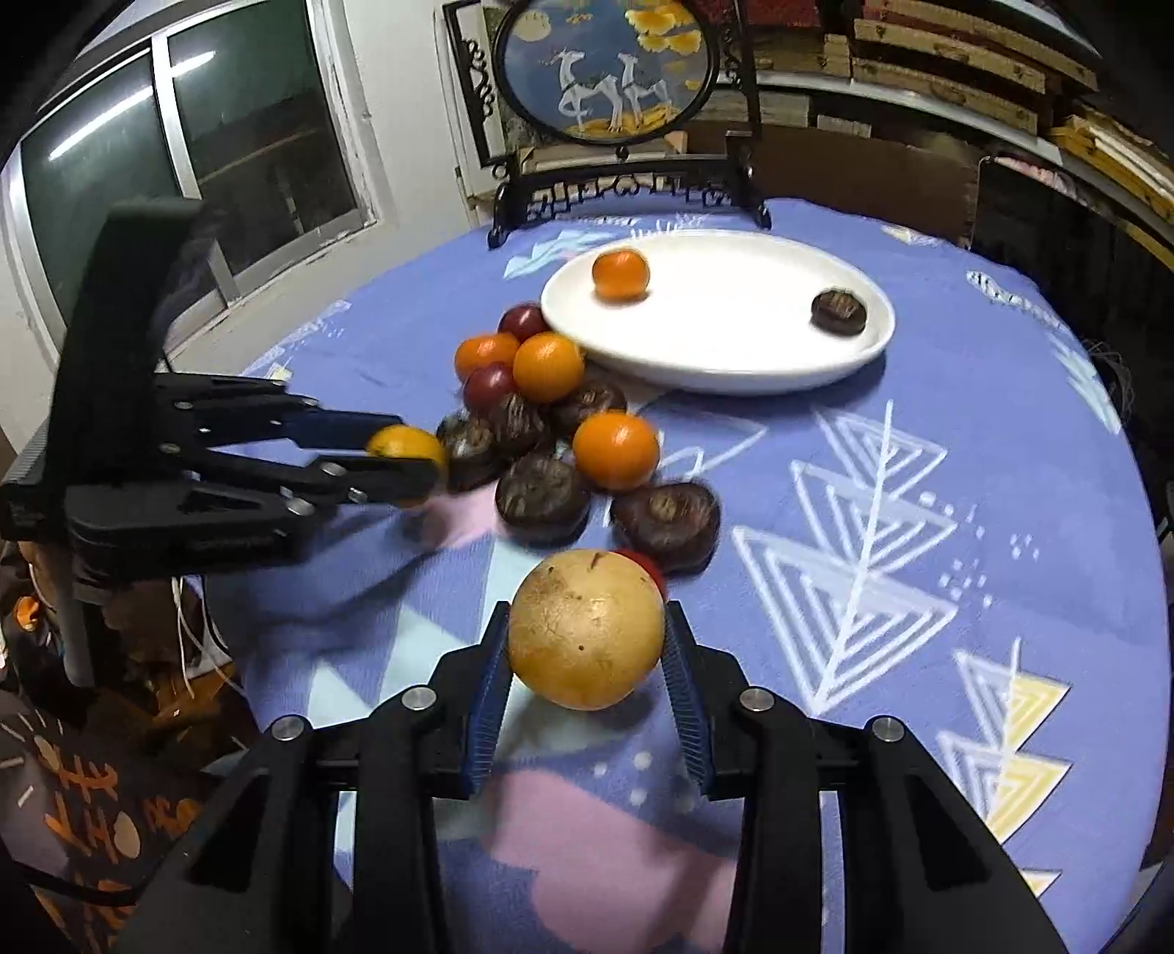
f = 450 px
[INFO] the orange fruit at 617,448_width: 1.5 in
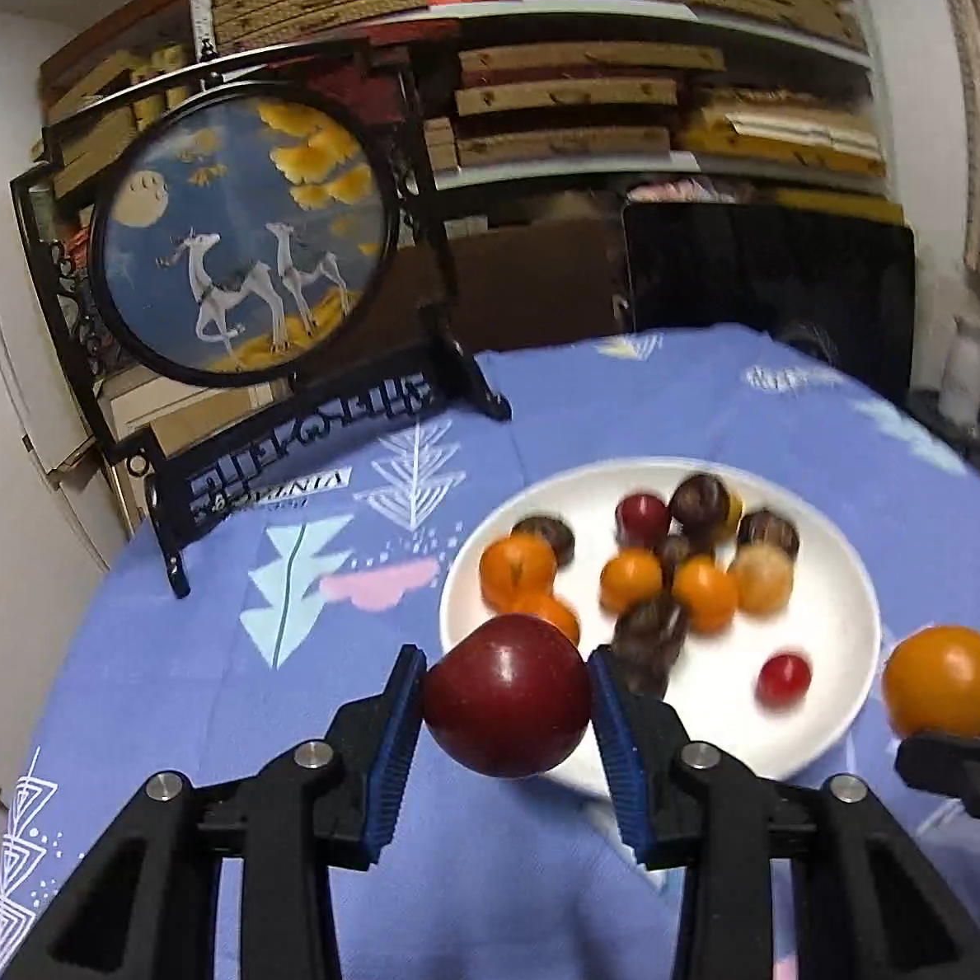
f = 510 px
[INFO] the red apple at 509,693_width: 1.5 in
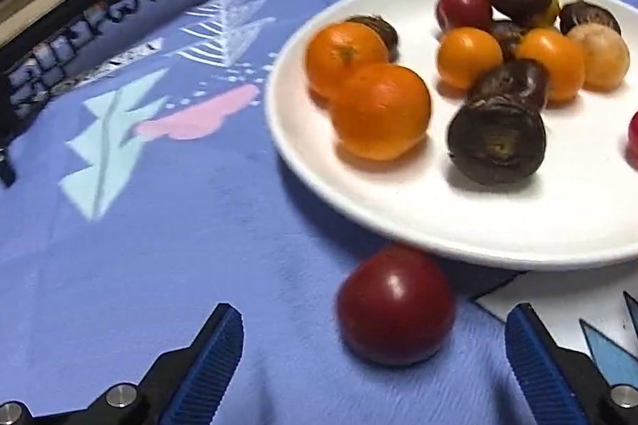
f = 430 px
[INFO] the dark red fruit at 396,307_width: 1.5 in
